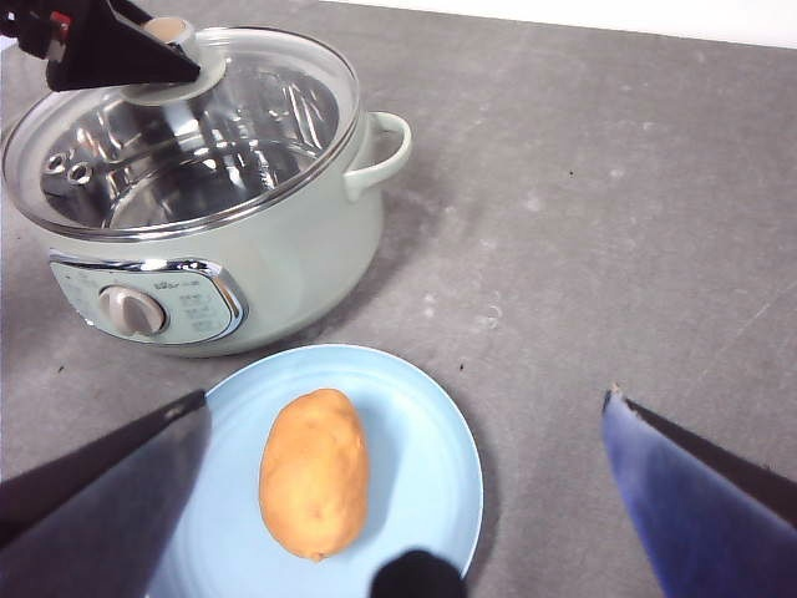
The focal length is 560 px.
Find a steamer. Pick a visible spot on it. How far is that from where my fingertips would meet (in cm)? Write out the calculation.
Where the fingertips would meet: at (408, 405), depth ≈ 13.4 cm
Steamer: at (288, 249), depth ≈ 35.2 cm
Forward = object depth - fingertip depth = 35.2 - 13.4 = 21.8 cm
Right of the fingertips ≈ -7.5 cm
Down from the fingertips ≈ -5.6 cm
Straight-line distance = √(forward² + right² + down²) = √(21.8² + (-7.5)² + (-5.6)²) = 23.7 cm
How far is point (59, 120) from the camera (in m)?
0.412
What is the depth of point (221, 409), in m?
0.374
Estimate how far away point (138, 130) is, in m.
0.439
